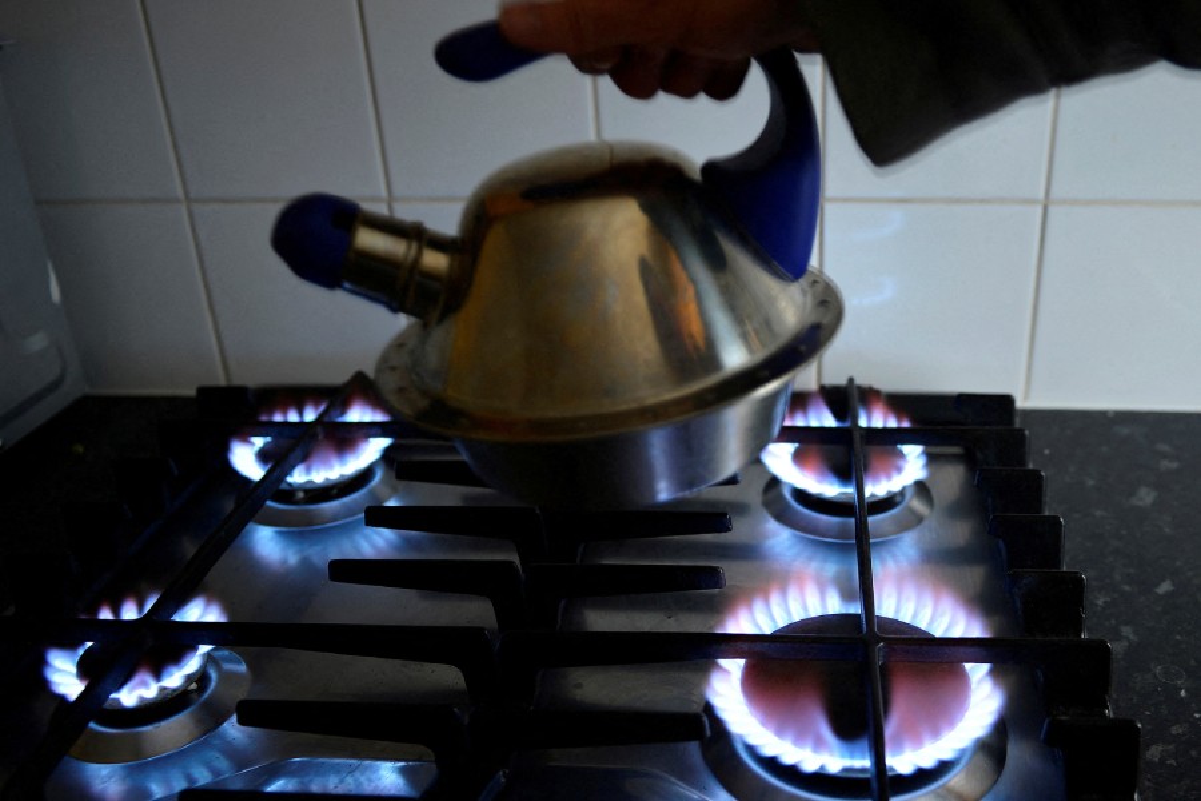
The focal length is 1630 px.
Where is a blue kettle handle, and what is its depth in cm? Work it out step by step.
Location: (735, 179)
Edges: (450, 35), (821, 195)
Apparent size = √((821 − 450)² + (195 − 35)²) = 404 px
Real size ≈ 18.7 cm
Depth = focal length × real size ÷ apparent size = 1630 × 18.7 ÷ 404 = 75.4 cm
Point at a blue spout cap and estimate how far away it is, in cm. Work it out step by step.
Location: (315, 236)
Edges: (310, 281), (322, 194)
Apparent size = √((322 − 310)² + (281 − 194)²) = 88 px
Real size ≈ 3.9 cm
Depth = focal length × real size ÷ apparent size = 1630 × 3.9 ÷ 88 = 72.2 cm
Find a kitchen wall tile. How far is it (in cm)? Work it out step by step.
Location: (697, 115)
Edges: (601, 126), (820, 102)
Apparent size = √((820 − 601)² + (126 − 102)²) = 220 px
Real size ≈ 14.4 cm
Depth = focal length × real size ÷ apparent size = 1630 × 14.4 ÷ 220 = 106.7 cm
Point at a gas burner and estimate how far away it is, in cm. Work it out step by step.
Location: (152, 690)
Edges: (67, 698), (243, 666)
Apparent size = √((243 − 67)² + (698 − 666)²) = 179 px
Real size ≈ 9.2 cm
Depth = focal length × real size ÷ apparent size = 1630 × 9.2 ÷ 179 = 83.8 cm
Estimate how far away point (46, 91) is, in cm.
112.4
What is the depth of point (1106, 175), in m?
1.048
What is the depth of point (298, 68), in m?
1.089
